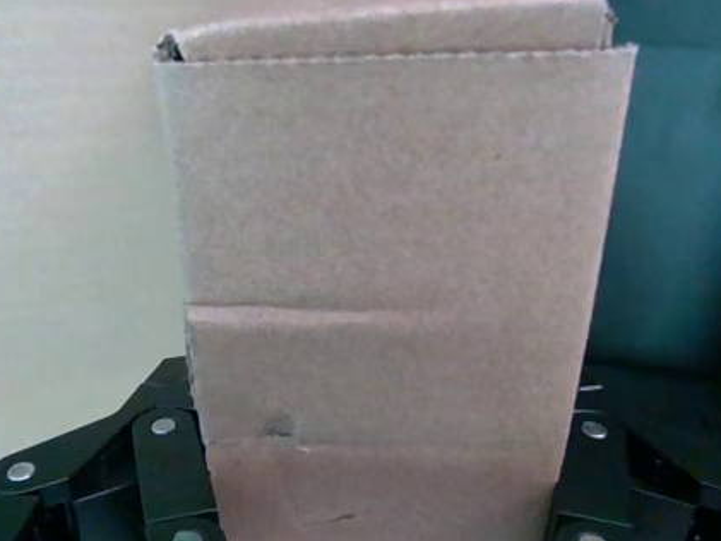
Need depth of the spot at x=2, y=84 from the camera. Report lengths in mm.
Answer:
250 millimetres.
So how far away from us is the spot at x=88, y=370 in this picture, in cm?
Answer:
30.5 centimetres.
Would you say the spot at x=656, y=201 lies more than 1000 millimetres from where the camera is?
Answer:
No.
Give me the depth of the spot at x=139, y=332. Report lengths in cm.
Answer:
30.5 centimetres.
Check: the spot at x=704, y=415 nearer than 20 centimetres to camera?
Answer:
No.
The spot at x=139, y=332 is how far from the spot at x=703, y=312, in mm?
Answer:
289 millimetres.
